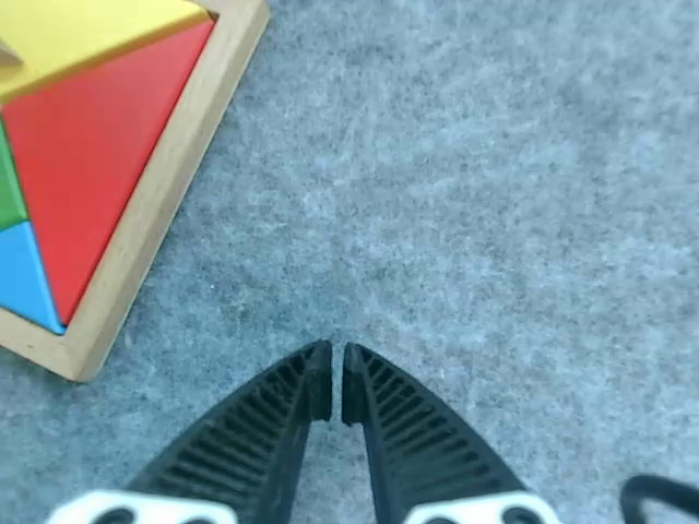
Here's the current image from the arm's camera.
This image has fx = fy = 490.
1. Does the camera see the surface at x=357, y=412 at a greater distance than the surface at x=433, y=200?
No
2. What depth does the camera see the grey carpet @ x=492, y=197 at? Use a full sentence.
The camera depth at the grey carpet @ x=492, y=197 is 14.1 centimetres.
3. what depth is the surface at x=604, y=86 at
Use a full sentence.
The distance between the camera and the surface at x=604, y=86 comes out to 14.3 centimetres.
